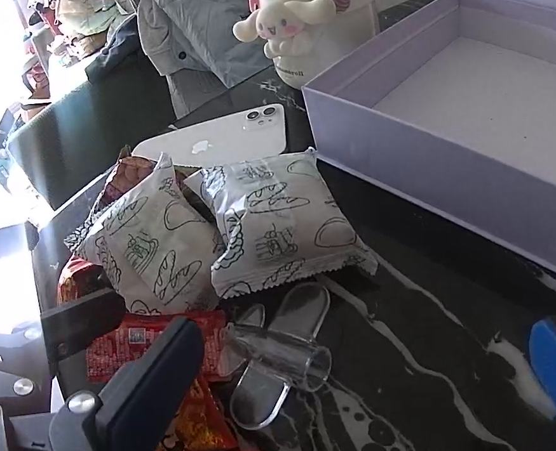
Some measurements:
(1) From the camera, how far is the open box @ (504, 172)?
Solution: roughly 161mm
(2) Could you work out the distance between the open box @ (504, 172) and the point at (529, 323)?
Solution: roughly 79mm
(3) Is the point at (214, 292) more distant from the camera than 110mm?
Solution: yes
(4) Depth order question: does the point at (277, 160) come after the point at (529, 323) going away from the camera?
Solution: yes
